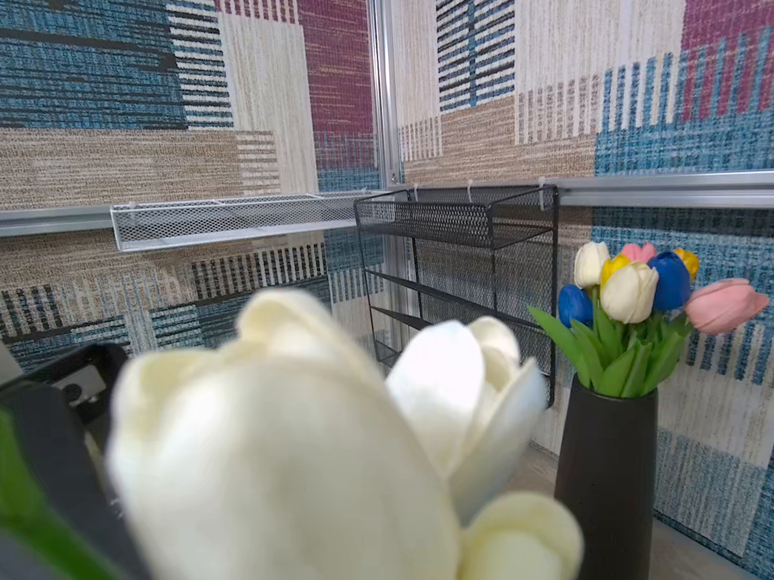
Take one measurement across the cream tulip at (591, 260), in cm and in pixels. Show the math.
Actual span ≈ 4.1 cm
Endpoints: (590, 286), (593, 242)
Span in the image = √((593 − 590)² + (286 − 242)²) = 44 px
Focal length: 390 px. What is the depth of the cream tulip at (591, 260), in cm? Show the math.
Depth = focal length × actual span ÷ span in the image = 390 × 4.1 ÷ 44 = 36.3 cm
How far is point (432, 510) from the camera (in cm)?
6.1
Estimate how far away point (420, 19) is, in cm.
65.5
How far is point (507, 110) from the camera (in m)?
0.562
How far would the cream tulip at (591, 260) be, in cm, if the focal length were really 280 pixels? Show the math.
Depth = focal length × actual span ÷ span in the image = 280 × 4.1 ÷ 44 = 26.1 cm
